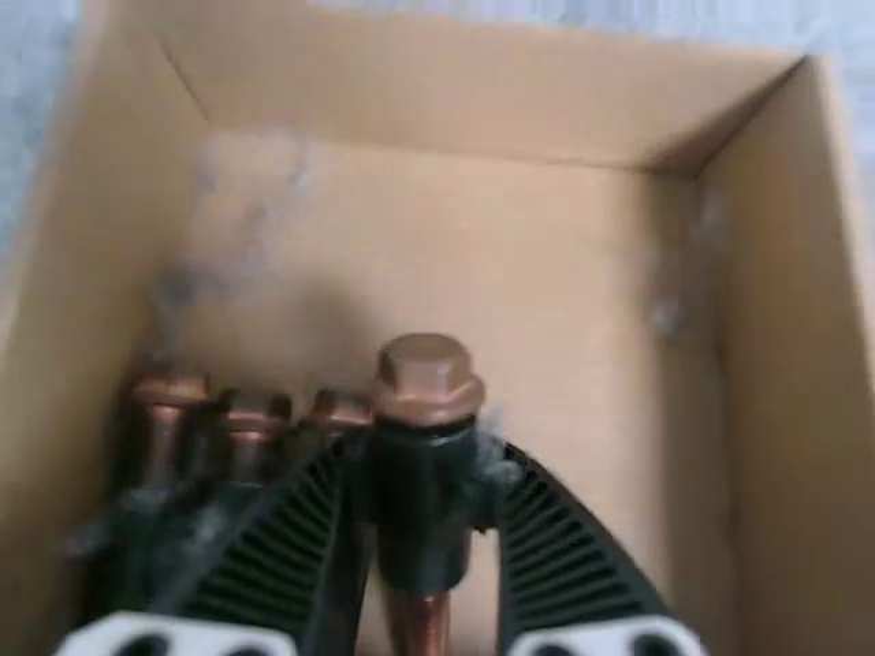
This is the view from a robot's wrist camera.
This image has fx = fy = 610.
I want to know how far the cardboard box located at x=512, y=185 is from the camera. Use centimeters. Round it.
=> 18
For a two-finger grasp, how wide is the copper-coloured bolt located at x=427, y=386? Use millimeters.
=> 18
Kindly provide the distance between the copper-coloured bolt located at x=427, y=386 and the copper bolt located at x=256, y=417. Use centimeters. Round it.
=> 6
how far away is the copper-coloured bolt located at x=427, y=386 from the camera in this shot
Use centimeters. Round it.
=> 10
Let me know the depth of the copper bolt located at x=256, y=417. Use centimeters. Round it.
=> 14
